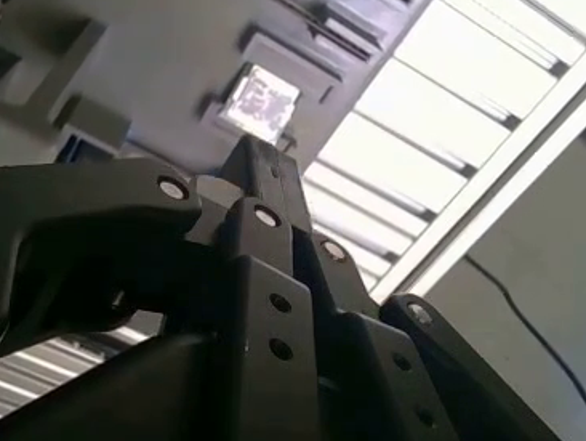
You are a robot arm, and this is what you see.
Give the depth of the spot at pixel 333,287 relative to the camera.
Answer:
11.2 centimeters.
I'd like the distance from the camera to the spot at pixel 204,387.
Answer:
8.0 centimeters.
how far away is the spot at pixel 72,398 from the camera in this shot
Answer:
6.9 centimeters.
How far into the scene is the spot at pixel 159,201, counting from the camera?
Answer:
10.4 centimeters.
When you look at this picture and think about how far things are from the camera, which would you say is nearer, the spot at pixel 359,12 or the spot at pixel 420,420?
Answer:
The spot at pixel 420,420.
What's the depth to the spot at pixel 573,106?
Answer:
39.0 centimeters.
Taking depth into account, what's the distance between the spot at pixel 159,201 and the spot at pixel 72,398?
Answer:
4.2 centimeters.
